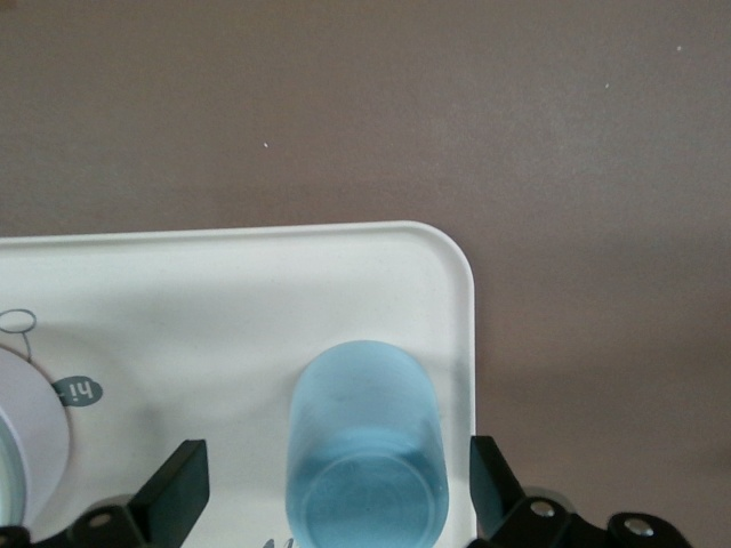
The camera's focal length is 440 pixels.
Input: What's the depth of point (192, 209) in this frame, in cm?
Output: 21.4 cm
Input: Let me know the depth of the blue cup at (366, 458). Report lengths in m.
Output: 0.137 m
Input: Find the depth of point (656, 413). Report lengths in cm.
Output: 23.9 cm
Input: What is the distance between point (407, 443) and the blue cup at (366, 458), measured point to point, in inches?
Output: 0.6 in
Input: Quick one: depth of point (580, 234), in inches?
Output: 8.9 in
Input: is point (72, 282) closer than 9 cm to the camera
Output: no
